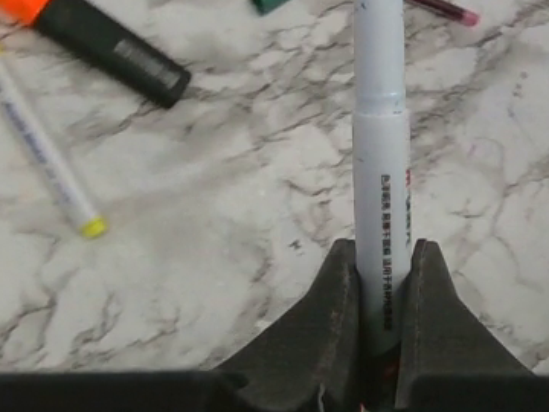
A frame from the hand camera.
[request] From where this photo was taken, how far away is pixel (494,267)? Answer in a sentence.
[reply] From where the picture was taken, pixel (494,267) is about 42.1cm away.
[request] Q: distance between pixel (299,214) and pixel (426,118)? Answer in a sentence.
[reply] The distance from pixel (299,214) to pixel (426,118) is 11.2cm.
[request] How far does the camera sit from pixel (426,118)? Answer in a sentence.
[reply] From the lens, pixel (426,118) is about 42.2cm away.
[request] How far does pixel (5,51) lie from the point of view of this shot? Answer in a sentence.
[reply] Measured from the camera, pixel (5,51) is 34.1cm away.
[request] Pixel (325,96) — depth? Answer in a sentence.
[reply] From where the picture was taken, pixel (325,96) is about 39.8cm away.
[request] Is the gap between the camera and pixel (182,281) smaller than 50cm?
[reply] yes
